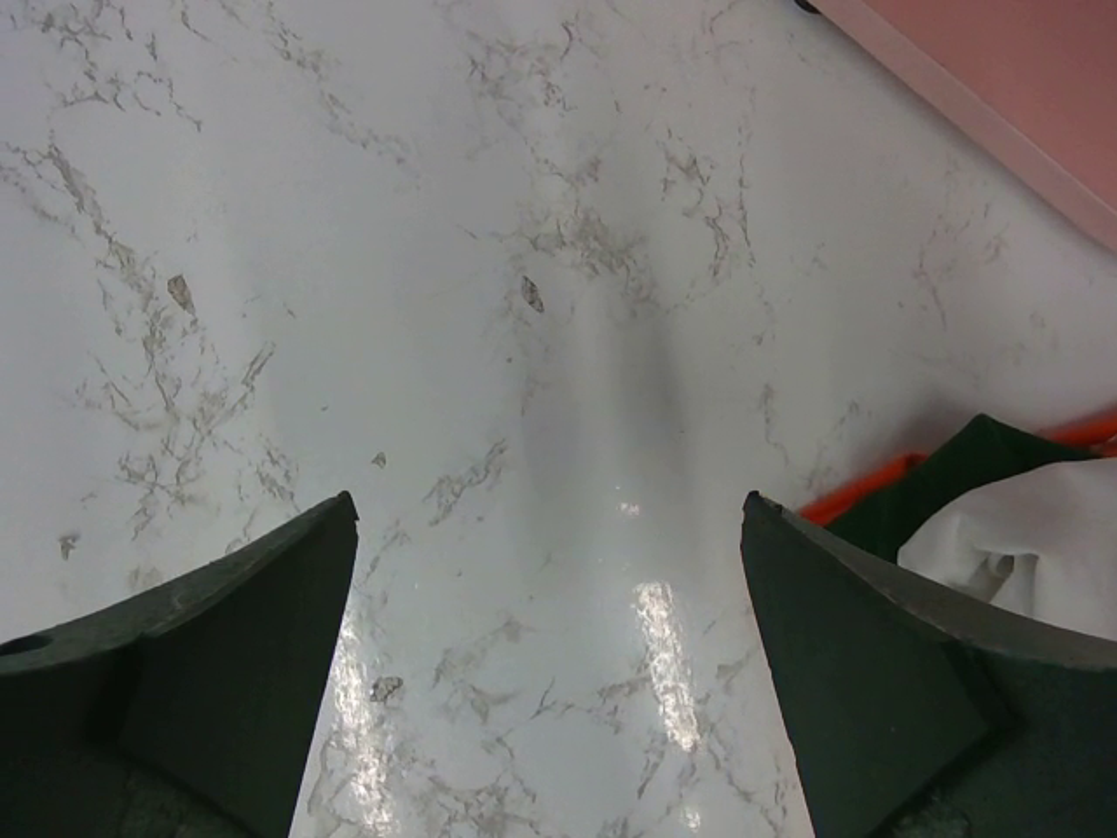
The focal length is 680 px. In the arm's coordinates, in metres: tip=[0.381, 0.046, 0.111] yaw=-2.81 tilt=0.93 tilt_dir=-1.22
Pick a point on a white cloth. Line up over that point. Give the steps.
White cloth: at (1025, 542)
Going straight down, the gripper lands at: (556, 495)
Gap right in the picture ≈ 0.125 m
Gap up in the picture ≈ -0.010 m
Picture right, in the arm's axes = (cos(yaw), sin(yaw)) = (cos(-2.81), sin(-2.81)) = (-0.946, -0.326)
Picture up, in the arm's axes = (-sin(yaw), cos(yaw)) = (0.326, -0.946)
Move = gap right * picture right + gap up * picture up = 0.125 * (-0.946, -0.326) + (-0.010) * (0.326, -0.946) = (-0.122, -0.031) m
New position = tip + move = (0.381, 0.046) + (-0.122, -0.031) = (0.259, 0.015) m
Length of the move = sqrt((-0.122)^2 + (-0.031)^2) = 0.126 m
Lined up to begin with (within 0.02 m)? 0.126 >= 0.02, so no
